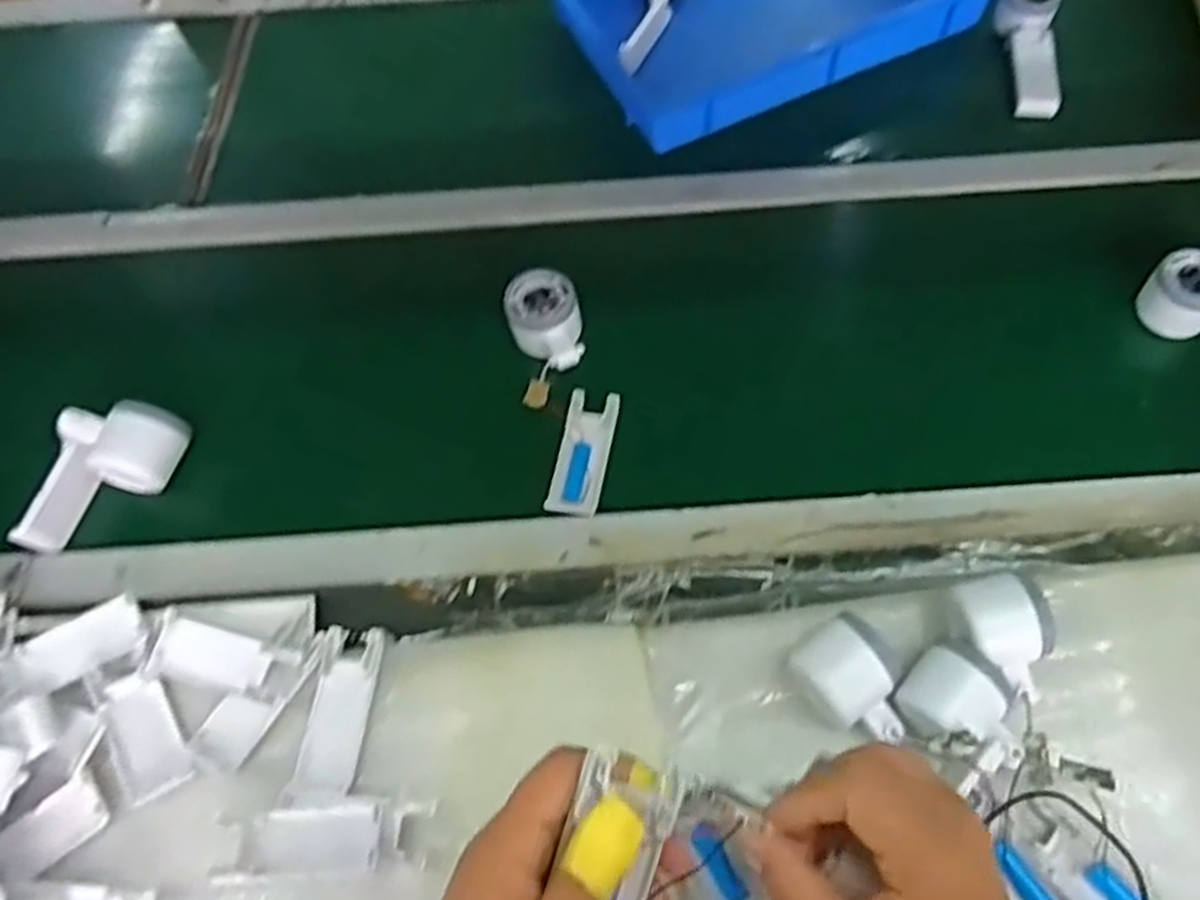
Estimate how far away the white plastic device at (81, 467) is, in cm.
65.6
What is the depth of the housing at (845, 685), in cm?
55.8
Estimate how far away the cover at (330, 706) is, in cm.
58.0
